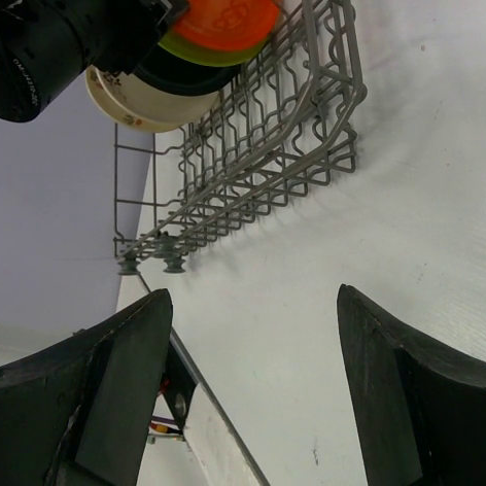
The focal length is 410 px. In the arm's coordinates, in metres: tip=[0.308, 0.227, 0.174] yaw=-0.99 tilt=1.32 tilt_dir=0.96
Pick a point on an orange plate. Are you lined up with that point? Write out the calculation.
Orange plate: at (227, 22)
Spot straight below the gripper: (471, 307)
Offset right in the image: about -0.150 m
Offset up in the image: about 0.266 m
Image right, in the arm's axes = (cos(yaw), sin(yaw)) = (cos(-0.99), sin(-0.99)) = (0.549, -0.836)
Image up, in the arm's axes = (-sin(yaw), cos(yaw)) = (0.836, 0.549)
Move = offset right * image right + offset up * image up = -0.150 * (0.549, -0.836) + 0.266 * (0.836, 0.549) = (0.140, 0.271) m
Goal = tip + move = (0.308, 0.227) + (0.140, 0.271) = (0.448, 0.498) m
Length of the move = sqrt(0.140^2 + 0.271^2) = 0.305 m
Lined up (within 0.02 m)? 0.305 >= 0.02, so no
